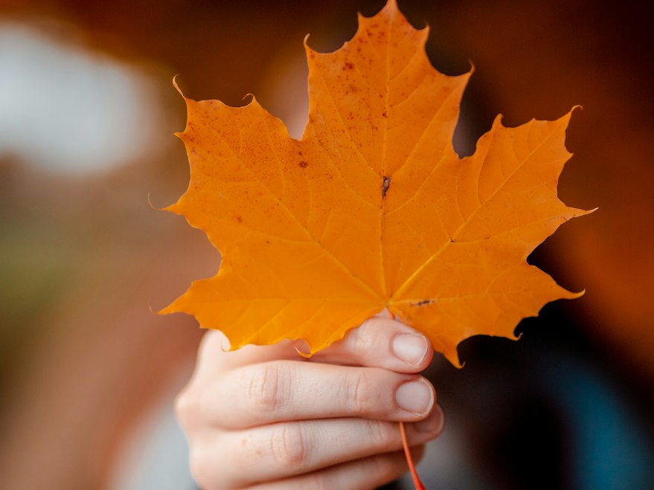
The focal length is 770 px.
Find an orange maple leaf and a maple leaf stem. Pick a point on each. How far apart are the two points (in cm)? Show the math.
Orange maple leaf: at (370, 204), depth ≈ 23.2 cm
Maple leaf stem: at (411, 468), depth ≈ 23.5 cm
Difference in the image plane ≈ 8.1 cm
Depth difference = 23.5 − 23.2 = 0.3 cm
Straight-line distance = √(difference in the image plane² + depth difference²) = √(8.1² + 0.3²) = 8.1 cm
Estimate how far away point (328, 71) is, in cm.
21.2
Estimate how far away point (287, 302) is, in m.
0.233
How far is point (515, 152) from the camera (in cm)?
22.1
